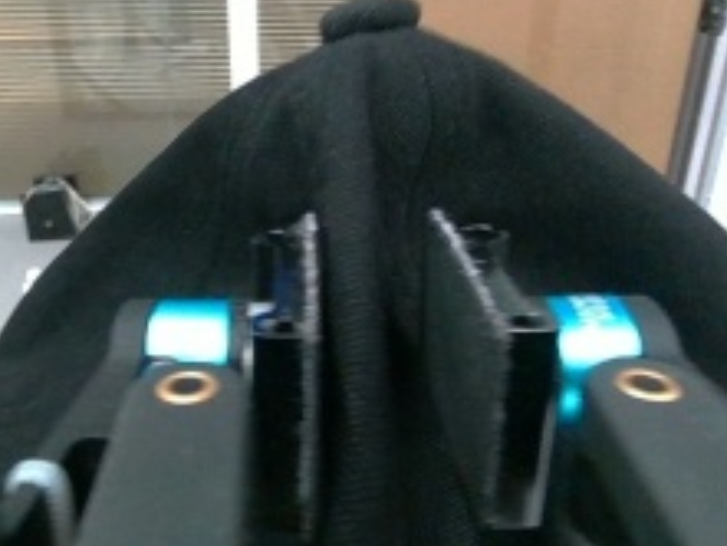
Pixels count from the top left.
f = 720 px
How far into the scene is the point at (692, 143), counting from the camera?
Options: 6.6 feet | 9.8 feet
6.6 feet
Camera-to-point at (27, 57) range?
Options: 12.7 feet | 7.4 feet
7.4 feet
How far is the point at (547, 356) from the point at (90, 126)?
Options: 13.0 feet | 8.4 feet | 31.5 feet | 20.3 feet
8.4 feet
What's the depth of the point at (547, 356) in this frame (feet)?
0.3 feet
Please report the distance between the lens and the point at (74, 24).
Options: 10.6 feet | 7.4 feet | 5.1 feet | 3.5 feet
7.4 feet
Work out how far the point at (705, 83) is from the camera's viewpoint.
Options: 3.2 feet | 1.6 feet | 6.3 feet | 12.7 feet
6.3 feet
